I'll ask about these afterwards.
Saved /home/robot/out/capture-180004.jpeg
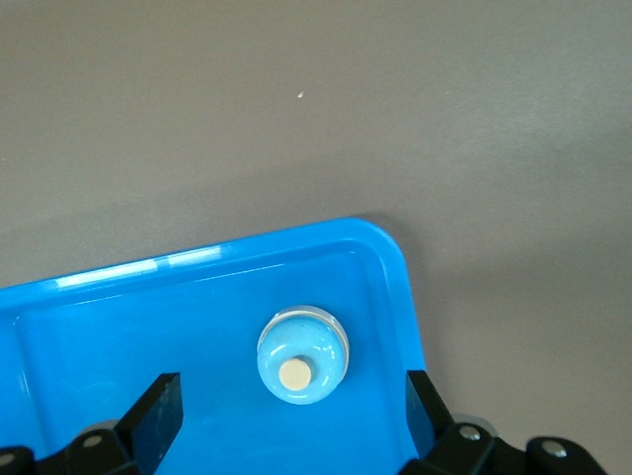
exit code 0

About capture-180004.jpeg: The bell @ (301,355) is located 0.08m from the end effector's fingertips.
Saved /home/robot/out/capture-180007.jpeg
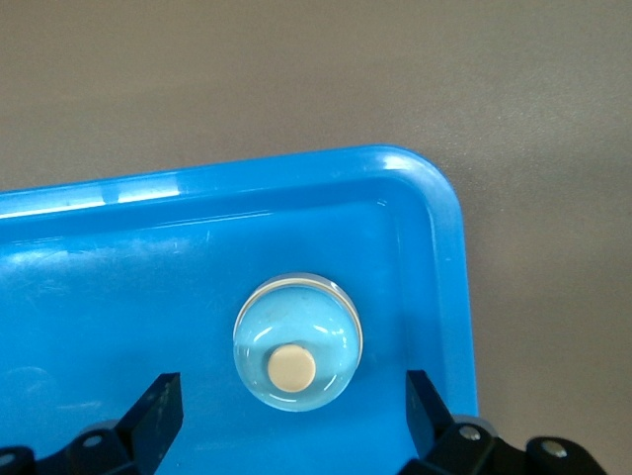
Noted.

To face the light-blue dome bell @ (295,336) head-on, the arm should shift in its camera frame up.
